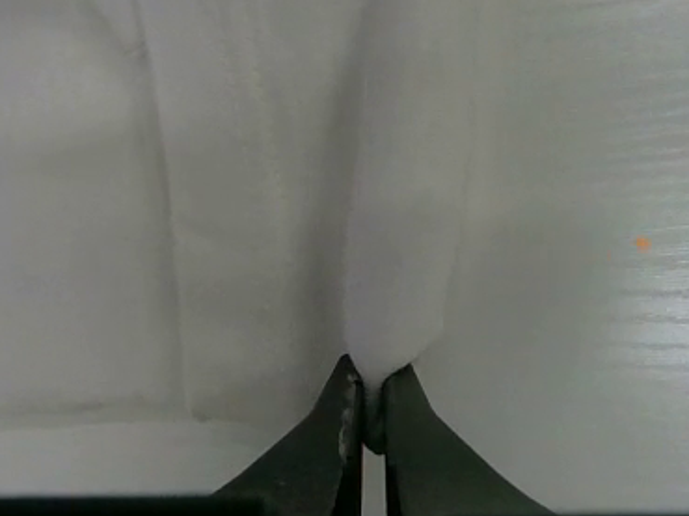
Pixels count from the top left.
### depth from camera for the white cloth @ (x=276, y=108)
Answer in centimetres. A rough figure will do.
16 centimetres

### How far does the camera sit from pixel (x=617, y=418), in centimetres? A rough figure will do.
15 centimetres

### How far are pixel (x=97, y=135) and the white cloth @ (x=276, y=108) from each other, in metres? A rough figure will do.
0.05 metres

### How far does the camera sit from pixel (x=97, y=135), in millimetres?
175 millimetres

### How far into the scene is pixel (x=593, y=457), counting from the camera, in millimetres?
154 millimetres

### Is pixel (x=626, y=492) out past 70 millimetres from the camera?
yes

